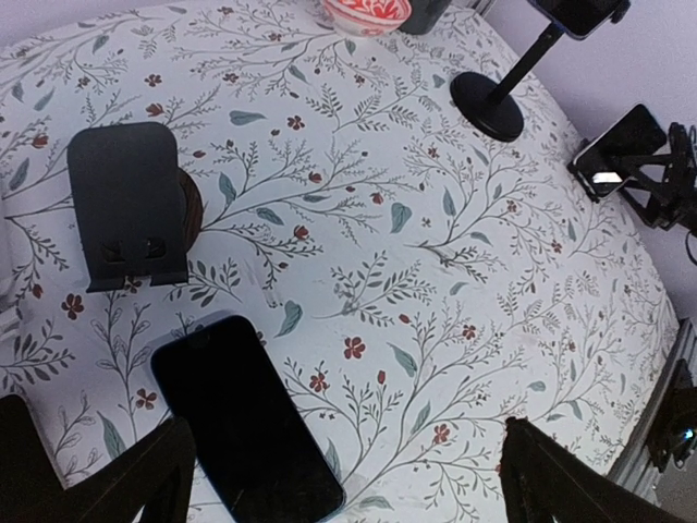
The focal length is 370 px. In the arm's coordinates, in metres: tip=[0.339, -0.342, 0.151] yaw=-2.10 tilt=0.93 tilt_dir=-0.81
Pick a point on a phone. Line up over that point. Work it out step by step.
Phone: at (265, 465)
Spot straight below the gripper: (269, 426)
Error right in the picture ≈ -0.001 m
Error up in the picture ≈ -0.025 m
Picture right, in the arm's axes = (cos(yaw), sin(yaw)) = (cos(-2.10), sin(-2.10)) = (-0.505, -0.863)
Picture up, in the arm's axes = (-sin(yaw), cos(yaw)) = (0.863, -0.505)
Move = error right * picture right + error up * picture up = -0.001 * (-0.505, -0.863) + (-0.025) * (0.863, -0.505) = (-0.021, 0.013) m
New position = tip + move = (0.339, -0.342) + (-0.021, 0.013) = (0.318, -0.329) m
Distance to move = sqrt((-0.021)^2 + 0.013^2) = 0.025 m
Already lined up (within 0.02 m)? 0.025 >= 0.02, so no
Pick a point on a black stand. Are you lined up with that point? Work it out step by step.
Black stand: at (485, 102)
Spot straight below the gripper: (269, 426)
Error right in the picture ≈ 0.231 m
Error up in the picture ≈ 0.358 m
Picture right, in the arm's axes = (cos(yaw), sin(yaw)) = (cos(-2.10), sin(-2.10)) = (-0.505, -0.863)
Picture up, in the arm's axes = (-sin(yaw), cos(yaw)) = (0.863, -0.505)
Move = error right * picture right + error up * picture up = 0.231 * (-0.505, -0.863) + 0.358 * (0.863, -0.505) = (0.192, -0.380) m
New position = tip + move = (0.339, -0.342) + (0.192, -0.380) = (0.531, -0.722) m
Distance to move = sqrt(0.192^2 + (-0.380)^2) = 0.426 m
Lined up (within 0.02 m)? 0.426 >= 0.02, so no
